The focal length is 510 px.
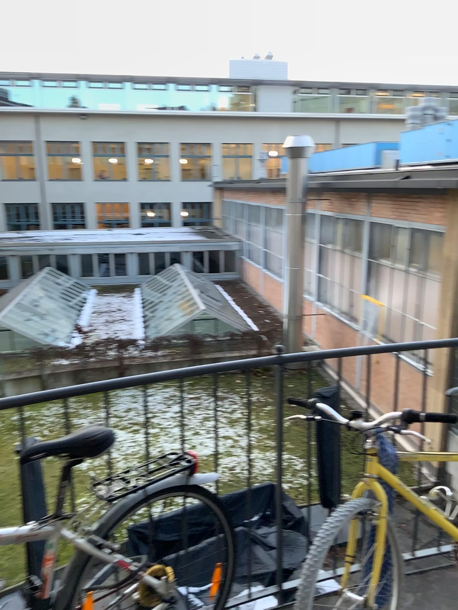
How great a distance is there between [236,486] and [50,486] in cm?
72

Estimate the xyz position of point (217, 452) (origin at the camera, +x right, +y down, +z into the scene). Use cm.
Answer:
(-4, 56, 182)

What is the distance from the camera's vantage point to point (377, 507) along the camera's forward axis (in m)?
1.79

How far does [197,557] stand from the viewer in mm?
1764

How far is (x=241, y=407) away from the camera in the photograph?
184 centimetres

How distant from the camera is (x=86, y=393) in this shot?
5.26 ft

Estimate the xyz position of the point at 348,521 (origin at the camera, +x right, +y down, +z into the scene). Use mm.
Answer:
(414, 771, 1741)

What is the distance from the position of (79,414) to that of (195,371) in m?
0.40

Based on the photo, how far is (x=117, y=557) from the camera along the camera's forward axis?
5.05 ft

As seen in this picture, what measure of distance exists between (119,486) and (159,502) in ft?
0.55

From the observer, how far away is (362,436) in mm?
1791

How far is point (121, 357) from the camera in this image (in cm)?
167

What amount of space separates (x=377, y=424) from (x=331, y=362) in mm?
322

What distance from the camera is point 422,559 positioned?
217cm

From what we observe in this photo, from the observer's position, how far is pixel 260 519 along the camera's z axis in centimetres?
194

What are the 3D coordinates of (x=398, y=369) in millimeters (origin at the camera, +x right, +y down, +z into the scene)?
(677, 283, 2010)

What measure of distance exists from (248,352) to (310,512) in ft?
2.32

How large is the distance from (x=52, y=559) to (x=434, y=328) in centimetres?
157
